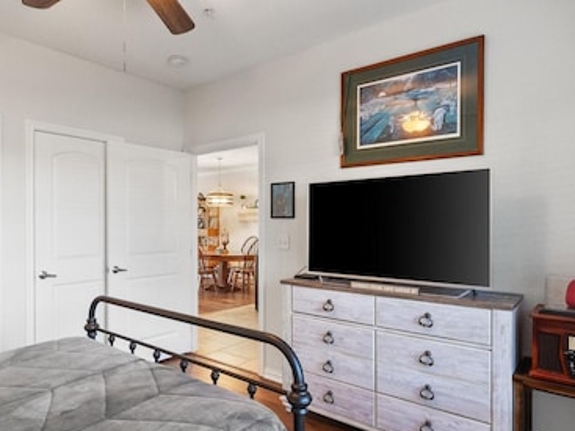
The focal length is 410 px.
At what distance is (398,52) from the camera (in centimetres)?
286

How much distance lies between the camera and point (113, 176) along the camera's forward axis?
3327mm

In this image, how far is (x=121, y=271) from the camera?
3344 mm

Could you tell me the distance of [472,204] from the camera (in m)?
2.34

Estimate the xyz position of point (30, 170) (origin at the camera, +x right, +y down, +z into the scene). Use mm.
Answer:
(-1929, -341, 2865)

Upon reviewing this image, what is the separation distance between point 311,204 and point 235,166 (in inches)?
241

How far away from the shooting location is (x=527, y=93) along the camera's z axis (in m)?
2.45

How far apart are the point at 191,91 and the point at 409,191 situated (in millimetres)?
2521

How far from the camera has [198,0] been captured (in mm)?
2498

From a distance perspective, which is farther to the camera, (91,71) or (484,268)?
(91,71)

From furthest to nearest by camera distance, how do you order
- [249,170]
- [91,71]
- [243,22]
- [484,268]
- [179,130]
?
1. [249,170]
2. [179,130]
3. [91,71]
4. [243,22]
5. [484,268]

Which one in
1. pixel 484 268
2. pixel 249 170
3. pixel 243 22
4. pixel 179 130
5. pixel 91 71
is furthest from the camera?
pixel 249 170

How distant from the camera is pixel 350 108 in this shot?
3030mm

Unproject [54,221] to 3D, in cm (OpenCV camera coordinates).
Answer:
(-182, 5, 299)

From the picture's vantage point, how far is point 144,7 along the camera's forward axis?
8.30 ft

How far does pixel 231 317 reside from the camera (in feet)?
17.9

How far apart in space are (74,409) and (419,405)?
71.5 inches

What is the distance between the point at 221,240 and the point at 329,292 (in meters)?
7.09

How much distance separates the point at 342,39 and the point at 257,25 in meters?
0.64

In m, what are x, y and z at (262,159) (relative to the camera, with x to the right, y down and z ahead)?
(-0.24, -0.47, 3.49)

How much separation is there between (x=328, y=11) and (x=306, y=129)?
0.83 meters

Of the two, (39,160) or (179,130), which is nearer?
(39,160)

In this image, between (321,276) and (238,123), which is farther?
(238,123)
